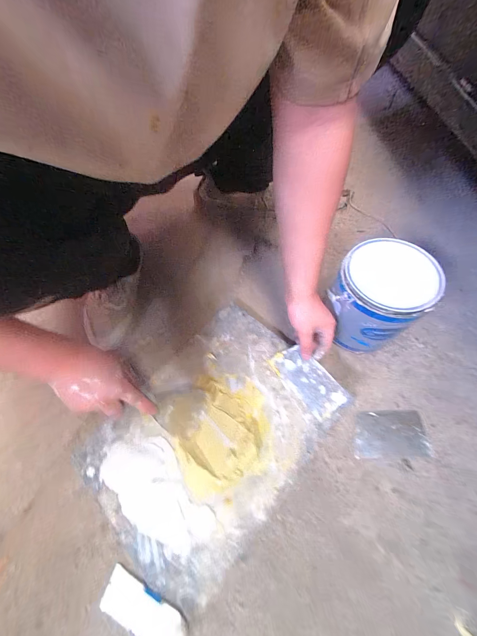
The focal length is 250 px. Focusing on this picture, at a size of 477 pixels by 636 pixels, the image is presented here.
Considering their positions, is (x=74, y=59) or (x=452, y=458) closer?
(x=74, y=59)

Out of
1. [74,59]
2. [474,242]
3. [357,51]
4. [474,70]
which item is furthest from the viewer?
[474,242]

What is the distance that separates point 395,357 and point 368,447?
0.186 metres

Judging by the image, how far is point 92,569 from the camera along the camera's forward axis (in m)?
0.389

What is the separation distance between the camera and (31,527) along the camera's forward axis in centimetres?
41.5

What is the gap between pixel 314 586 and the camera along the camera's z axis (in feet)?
1.190

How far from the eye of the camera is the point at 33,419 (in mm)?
481

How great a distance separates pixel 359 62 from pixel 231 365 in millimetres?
452

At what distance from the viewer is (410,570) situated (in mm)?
368

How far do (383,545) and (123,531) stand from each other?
0.413m

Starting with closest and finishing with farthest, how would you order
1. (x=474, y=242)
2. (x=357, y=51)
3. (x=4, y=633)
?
(x=357, y=51) → (x=4, y=633) → (x=474, y=242)

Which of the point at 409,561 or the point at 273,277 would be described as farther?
the point at 273,277

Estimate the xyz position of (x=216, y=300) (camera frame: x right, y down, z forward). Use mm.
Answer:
(-51, -42, 574)

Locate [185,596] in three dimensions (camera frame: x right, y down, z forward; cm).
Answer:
(-7.8, 41.1, 36.2)

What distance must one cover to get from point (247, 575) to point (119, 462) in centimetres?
27.3

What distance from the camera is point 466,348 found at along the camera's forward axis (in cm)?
50.8

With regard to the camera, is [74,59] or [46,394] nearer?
[74,59]

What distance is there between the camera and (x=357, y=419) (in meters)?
0.457

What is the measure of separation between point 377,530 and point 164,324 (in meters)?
0.528

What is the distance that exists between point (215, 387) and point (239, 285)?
0.805ft

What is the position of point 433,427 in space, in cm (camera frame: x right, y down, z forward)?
(35.2, 19.7, 44.2)

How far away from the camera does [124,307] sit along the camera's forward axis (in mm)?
516

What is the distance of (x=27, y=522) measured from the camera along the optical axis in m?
0.418
